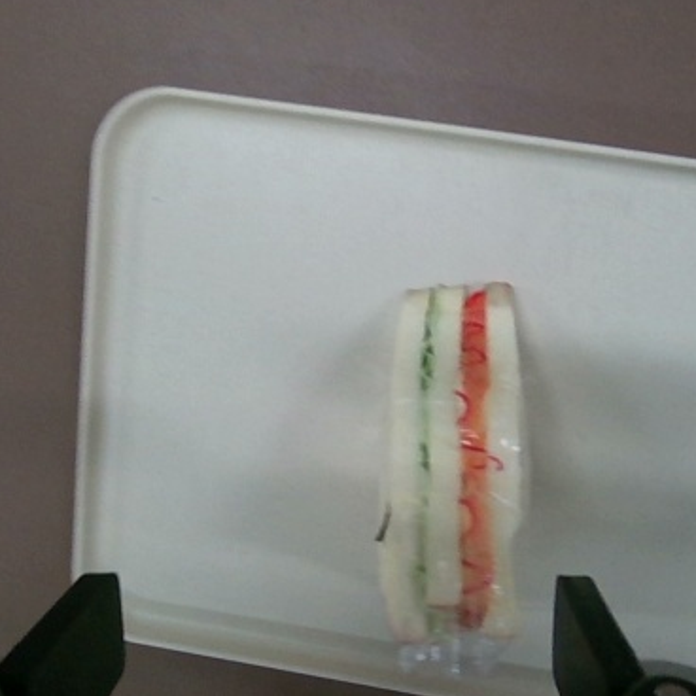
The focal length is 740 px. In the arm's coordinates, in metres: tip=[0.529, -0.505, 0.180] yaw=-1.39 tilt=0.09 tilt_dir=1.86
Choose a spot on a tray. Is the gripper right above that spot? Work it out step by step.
Tray: pixel (244, 303)
Spot straight below the gripper: (395, 426)
Error right in the image ≈ -0.074 m
Error up in the image ≈ 0.042 m
Image right, in the arm's axes = (cos(yaw), sin(yaw)) = (cos(-1.39), sin(-1.39)) = (0.180, -0.984)
Image up, in the arm's axes = (-sin(yaw), cos(yaw)) = (0.984, 0.180)
Move = error right · image right + error up · image up = -0.074 · (0.180, -0.984) + 0.042 · (0.984, 0.180) = (0.028, 0.080) m
Goal = tip + move = (0.529, -0.505) + (0.028, 0.080) = (0.557, -0.425) m
Length of the move = √(0.028² + 0.080²) = 0.085 m
Lined up (within 0.02 m)? 0.085 ≥ 0.02, so no
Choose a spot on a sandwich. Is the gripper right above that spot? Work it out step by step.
Sandwich: pixel (456, 466)
Spot straight below the gripper: (395, 426)
Error right in the image ≈ 0.025 m
Error up in the image ≈ -0.014 m
Image right, in the arm's axes = (cos(yaw), sin(yaw)) = (cos(-1.39), sin(-1.39)) = (0.180, -0.984)
Image up, in the arm's axes = (-sin(yaw), cos(yaw)) = (0.984, 0.180)
Move = error right · image right + error up · image up = 0.025 · (0.180, -0.984) + (-0.014) · (0.984, 0.180) = (-0.009, -0.027) m
Goal = tip + move = (0.529, -0.505) + (-0.009, -0.027) = (0.520, -0.532) m
Length of the move = √((-0.009)² + (-0.027)²) = 0.028 m
Lined up (within 0.02 m)? 0.028 ≥ 0.02, so no
